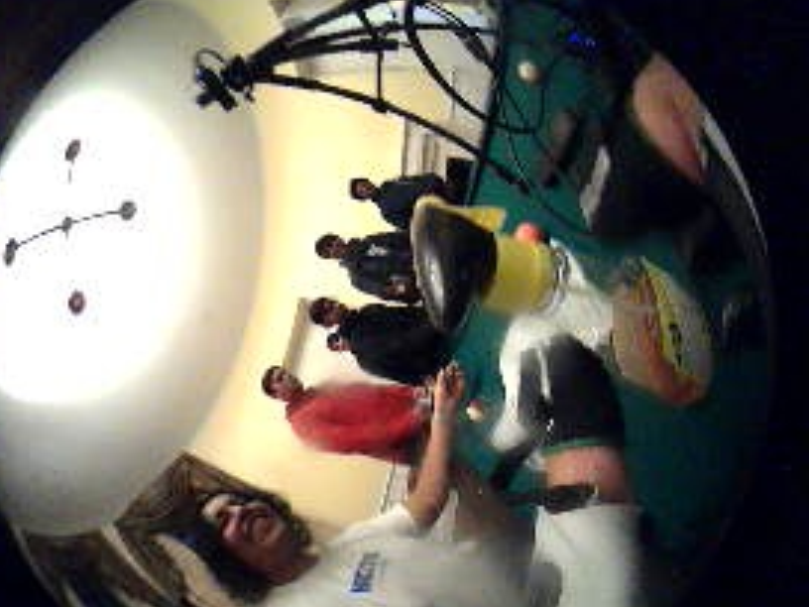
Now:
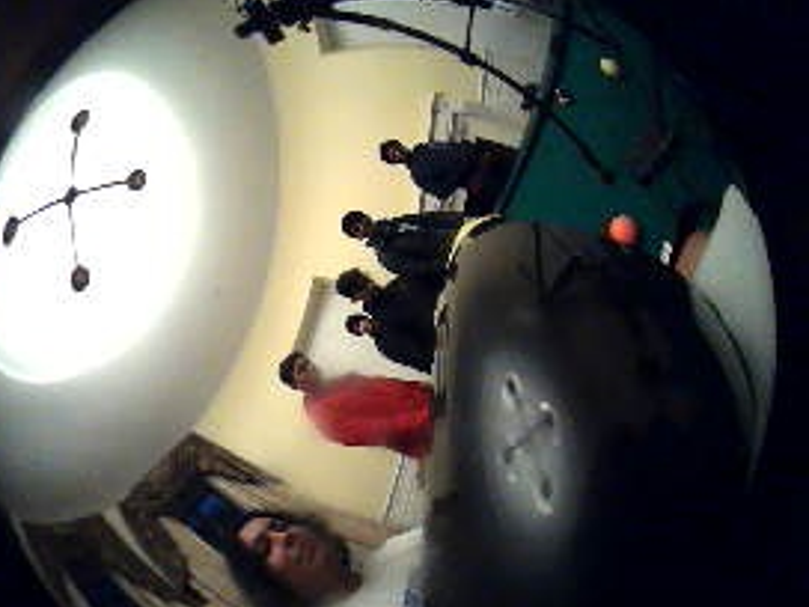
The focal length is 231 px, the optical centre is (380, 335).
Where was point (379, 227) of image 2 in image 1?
[350, 247]
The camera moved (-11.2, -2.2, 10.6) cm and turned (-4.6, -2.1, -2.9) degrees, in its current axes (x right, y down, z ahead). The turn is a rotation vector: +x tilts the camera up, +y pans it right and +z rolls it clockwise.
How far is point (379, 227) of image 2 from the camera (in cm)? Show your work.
Same point in image 1: (350, 247)
Lens distortion: small
With the camera's turn undone = (350, 247) rotated by (4.6, 2.1, 2.9) degrees = (363, 224)
Shift in x = 363 - 379 = -16 px
Pixels from centre = 363 - 380 = -17 px
Depth = (focal length × move right - pixels from centre × move ahead) / shift = (231 × (-11.2) - (-17) × 10.6) / (-16) = (-2587.2 - (-180.2)) / (-16) = -2407 / (-16) = 150.4 cm
